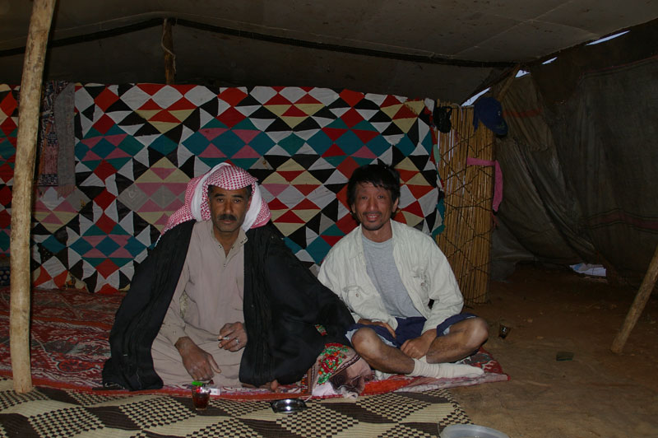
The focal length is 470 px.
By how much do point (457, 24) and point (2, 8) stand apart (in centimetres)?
402

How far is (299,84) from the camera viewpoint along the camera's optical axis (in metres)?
6.35

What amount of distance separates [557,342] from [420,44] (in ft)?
10.0

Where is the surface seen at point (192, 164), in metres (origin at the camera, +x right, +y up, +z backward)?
(-1.35, 0.54, -4.69)

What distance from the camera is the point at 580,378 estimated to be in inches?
113

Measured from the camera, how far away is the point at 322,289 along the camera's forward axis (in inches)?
103

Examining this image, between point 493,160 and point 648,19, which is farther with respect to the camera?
point 493,160

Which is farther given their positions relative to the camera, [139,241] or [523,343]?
[139,241]

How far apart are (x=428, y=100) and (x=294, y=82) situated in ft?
7.19

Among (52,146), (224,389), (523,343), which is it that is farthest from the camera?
(52,146)

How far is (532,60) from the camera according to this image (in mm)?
4926

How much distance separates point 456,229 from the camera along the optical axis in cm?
490

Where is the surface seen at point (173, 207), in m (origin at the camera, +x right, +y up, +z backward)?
(-1.54, 0.11, -4.71)

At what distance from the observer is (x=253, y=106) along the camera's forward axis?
4730 mm

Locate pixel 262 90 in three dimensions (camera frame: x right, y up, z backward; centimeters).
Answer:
(-66, 128, -473)

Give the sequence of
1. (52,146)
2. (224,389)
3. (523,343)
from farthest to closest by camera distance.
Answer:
1. (52,146)
2. (523,343)
3. (224,389)

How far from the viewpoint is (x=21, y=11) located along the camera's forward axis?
13.8 feet

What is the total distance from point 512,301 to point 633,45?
272 centimetres

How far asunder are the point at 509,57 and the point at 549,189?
1632 mm

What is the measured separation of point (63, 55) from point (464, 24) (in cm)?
444

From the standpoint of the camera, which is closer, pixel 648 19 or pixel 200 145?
pixel 648 19

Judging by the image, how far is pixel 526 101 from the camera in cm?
517

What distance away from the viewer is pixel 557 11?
379cm
